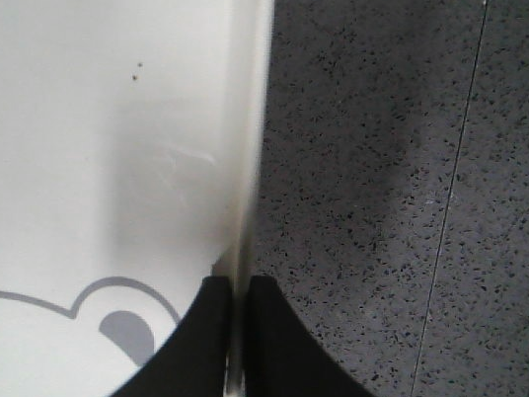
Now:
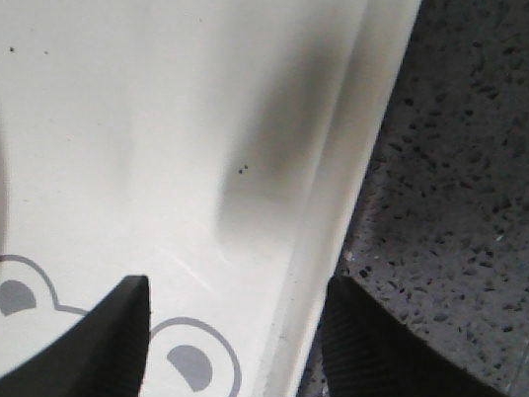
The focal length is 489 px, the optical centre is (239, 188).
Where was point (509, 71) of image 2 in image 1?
[409, 108]
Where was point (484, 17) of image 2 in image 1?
[394, 84]
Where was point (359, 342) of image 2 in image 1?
on the gripper
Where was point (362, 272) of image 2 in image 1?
[348, 216]
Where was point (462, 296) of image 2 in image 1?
[402, 225]
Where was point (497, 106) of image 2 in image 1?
[406, 124]
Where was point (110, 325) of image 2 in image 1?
on the gripper
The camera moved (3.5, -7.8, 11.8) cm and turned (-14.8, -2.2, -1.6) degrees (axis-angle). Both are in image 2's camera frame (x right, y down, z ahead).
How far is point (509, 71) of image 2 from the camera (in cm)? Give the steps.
Match in image 1: (409, 108)
Lens distortion: small
With the camera's turn undone = (409, 108) rotated by (14.8, 2.2, 1.6) degrees = (449, -27)
Parallax in y = -27 − 71 = -98 px
Pixels from centre = -27 − 188 = -215 px
Depth = (focal length × move down − pixels from centre × move ahead) ÷ parallax = (489 × (-7.8) − (-215) × 11.8) ÷ (-98) = (-3814.2 − (-2537)) ÷ (-98) = -1277.2 ÷ (-98) = 13.0 cm
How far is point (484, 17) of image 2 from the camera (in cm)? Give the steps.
Match in image 1: (394, 84)
Lens distortion: small
With the camera's turn undone = (394, 84) rotated by (14.8, 2.2, 1.6) degrees = (436, -56)
Parallax in y = -56 − 17 = -73 px
Pixels from centre = -56 − 188 = -244 px
Depth = (focal length × move down − pixels from centre × move ahead) ÷ parallax = (489 × (-7.8) − (-244) × 11.8) ÷ (-73) = (-3814.2 − (-2879.2)) ÷ (-73) = -935 ÷ (-73) = 12.8 cm
